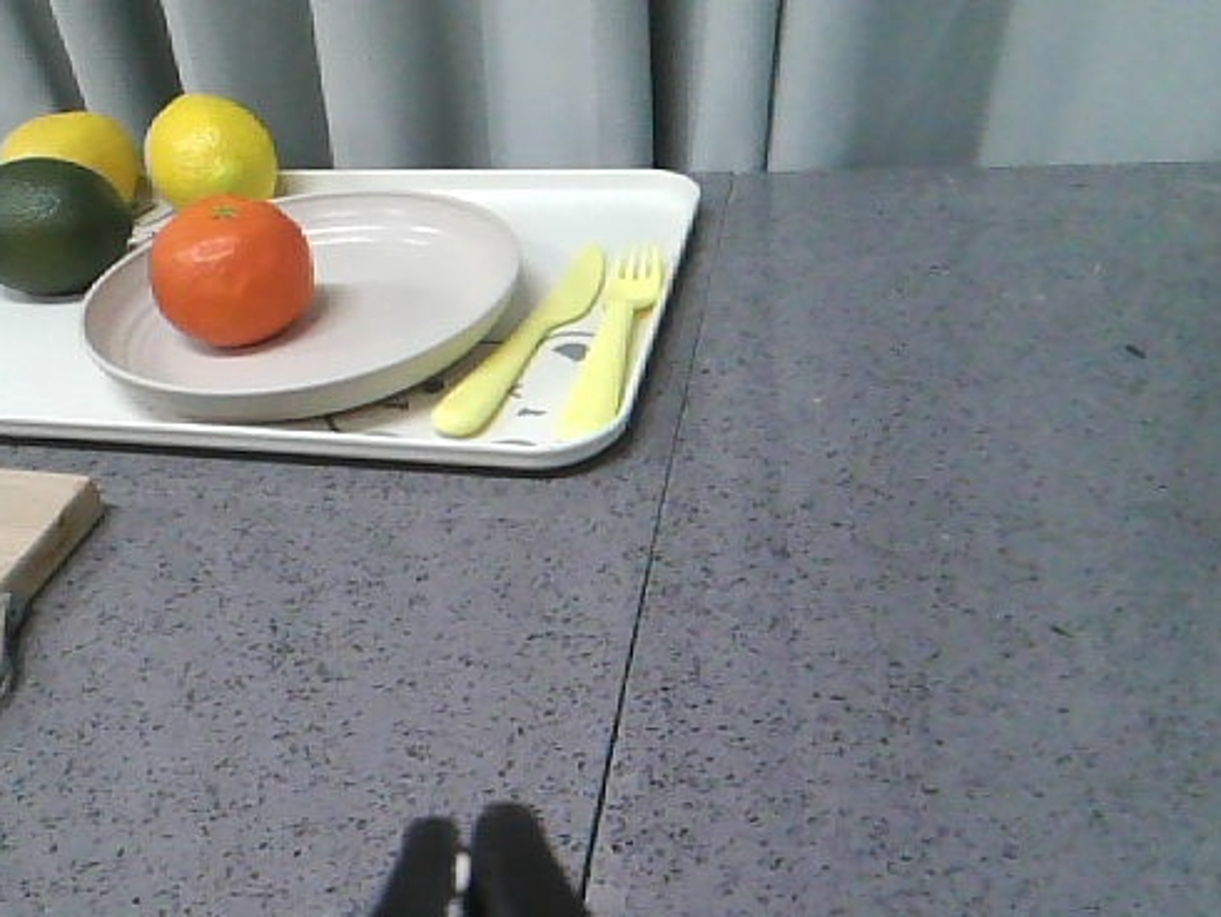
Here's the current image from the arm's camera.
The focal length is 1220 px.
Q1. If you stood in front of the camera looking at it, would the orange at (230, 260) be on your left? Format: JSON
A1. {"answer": "no"}

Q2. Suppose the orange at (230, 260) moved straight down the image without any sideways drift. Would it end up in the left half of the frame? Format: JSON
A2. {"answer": "yes"}

